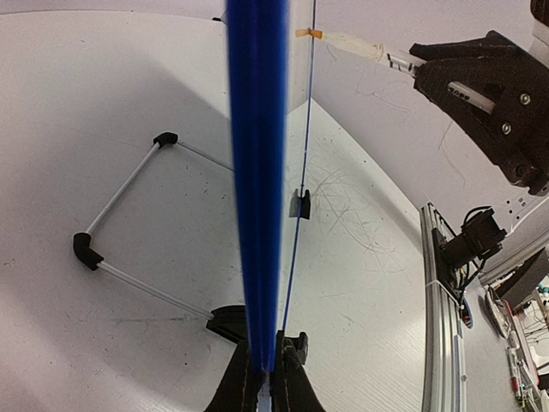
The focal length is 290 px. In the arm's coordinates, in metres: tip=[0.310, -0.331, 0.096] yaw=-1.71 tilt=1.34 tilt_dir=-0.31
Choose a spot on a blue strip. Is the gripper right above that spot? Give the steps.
Blue strip: at (254, 42)
Going straight down, the gripper lands at: (174, 385)
Offset right in the picture ≈ -0.055 m (measured parallel to the ground, though from here the point appears right of the landing spot)
Offset up in the picture ≈ -0.003 m
Picture right, in the arm's axes = (cos(yaw), sin(yaw)) = (cos(-1.71), sin(-1.71)) = (-0.139, -0.990)
Picture up, in the arm's axes = (-sin(yaw), cos(yaw)) = (0.990, -0.139)
Move = offset right * picture right + offset up * picture up = -0.055 * (-0.139, -0.990) + (-0.003) * (0.990, -0.139) = (0.005, 0.055) m
Target = tip + move = (0.310, -0.331) + (0.005, 0.055) = (0.315, -0.276) m
Length of the move = sqrt(0.005^2 + 0.055^2) = 0.055 m
Lined up (within 0.02 m)? 0.055 >= 0.02, so no
